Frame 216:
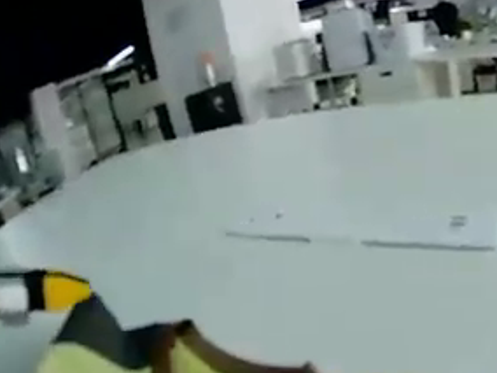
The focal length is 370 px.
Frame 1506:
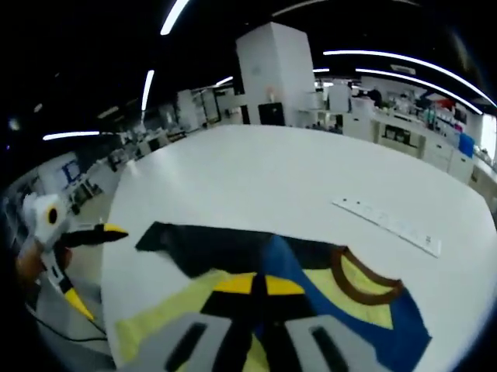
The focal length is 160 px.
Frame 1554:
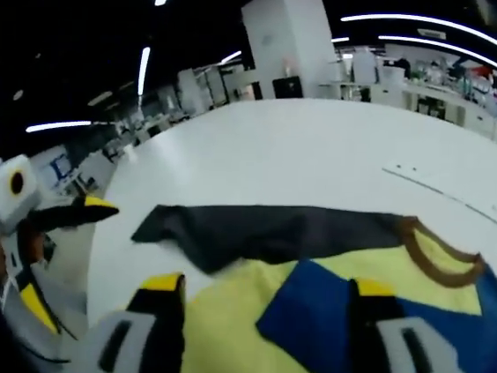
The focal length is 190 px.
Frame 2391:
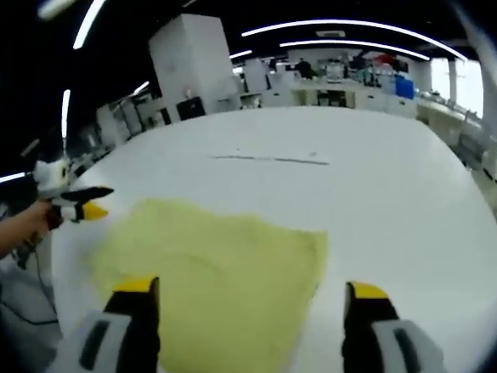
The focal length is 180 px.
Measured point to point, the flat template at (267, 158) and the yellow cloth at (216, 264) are 0.270 m apart.
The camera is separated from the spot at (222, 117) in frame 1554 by 1.078 m.
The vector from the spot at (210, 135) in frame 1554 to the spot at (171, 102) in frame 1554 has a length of 5.359 m.
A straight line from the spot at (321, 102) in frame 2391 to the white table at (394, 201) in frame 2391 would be 4.604 m long.
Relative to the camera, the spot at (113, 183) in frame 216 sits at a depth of 1.124 m.
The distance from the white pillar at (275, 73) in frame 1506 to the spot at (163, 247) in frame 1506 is 3.029 m.
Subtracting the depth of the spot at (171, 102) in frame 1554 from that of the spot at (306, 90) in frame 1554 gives -2.633 m.
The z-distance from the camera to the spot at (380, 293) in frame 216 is 0.245 m.
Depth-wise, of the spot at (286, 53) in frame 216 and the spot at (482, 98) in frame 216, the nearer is the spot at (482, 98) in frame 216.
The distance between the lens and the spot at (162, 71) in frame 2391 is 2.627 m.
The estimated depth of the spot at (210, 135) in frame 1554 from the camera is 0.770 m.
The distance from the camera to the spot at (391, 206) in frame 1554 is 0.202 m.
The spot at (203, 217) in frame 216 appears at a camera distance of 0.524 m.
